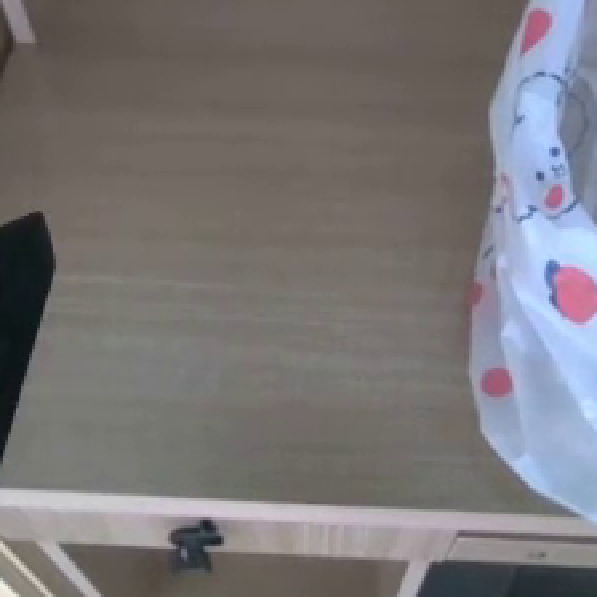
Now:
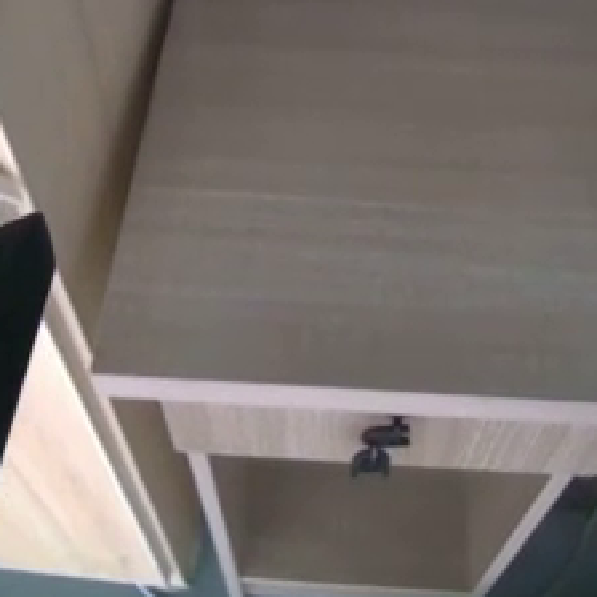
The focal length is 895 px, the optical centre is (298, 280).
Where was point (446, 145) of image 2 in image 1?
[276, 216]
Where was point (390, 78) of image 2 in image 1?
[226, 142]
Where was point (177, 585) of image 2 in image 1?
out of view
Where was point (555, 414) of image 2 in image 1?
[362, 518]
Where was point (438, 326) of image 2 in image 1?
[243, 422]
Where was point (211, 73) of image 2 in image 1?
[37, 139]
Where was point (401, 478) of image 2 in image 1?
hidden
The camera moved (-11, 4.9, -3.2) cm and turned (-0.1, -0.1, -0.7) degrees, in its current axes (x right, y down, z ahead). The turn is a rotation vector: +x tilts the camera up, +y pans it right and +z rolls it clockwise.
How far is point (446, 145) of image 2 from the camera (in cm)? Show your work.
In image 1: (276, 216)
Lens distortion: small
With the camera's turn undone = (276, 216) rotated by (0.1, 0.1, 0.7) degrees = (278, 214)
Disparity in x = 278 − 446 = -168 px
Pixels from centre = 278 − 298 = -20 px
Depth = (focal length × move right − pixels from centre × move ahead) ÷ disparity = (895 × (-11) − (-20) × (-3.2)) ÷ (-168) = (-9845 − 64) ÷ (-168) = -9909 ÷ (-168) = 59.0 cm
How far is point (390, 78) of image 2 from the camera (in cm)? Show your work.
In image 1: (226, 142)
Lens distortion: small
With the camera's turn undone = (226, 142) rotated by (0.1, 0.1, 0.7) degrees = (229, 140)
Disparity in x = 229 − 390 = -161 px
Pixels from centre = 229 − 298 = -69 px
Depth = (focal length × move right − pixels from centre × move ahead) ÷ disparity = (895 × (-11) − (-69) × (-3.2)) ÷ (-161) = (-9845 − 220.8) ÷ (-161) = -10065.8 ÷ (-161) = 62.5 cm
